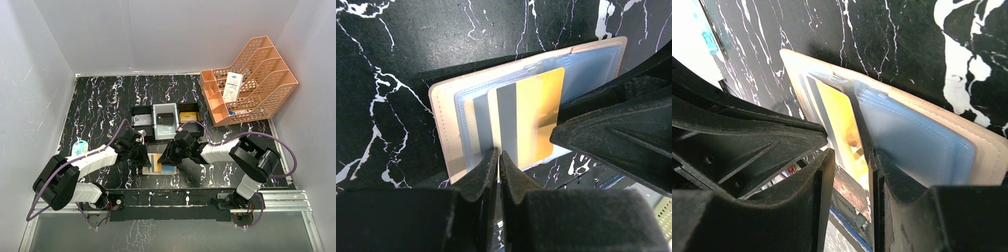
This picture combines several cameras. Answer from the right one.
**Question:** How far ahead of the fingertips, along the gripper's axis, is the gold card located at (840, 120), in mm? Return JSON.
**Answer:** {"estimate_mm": 20}

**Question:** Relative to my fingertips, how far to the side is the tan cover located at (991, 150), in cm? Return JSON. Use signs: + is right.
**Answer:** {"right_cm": 5.3}

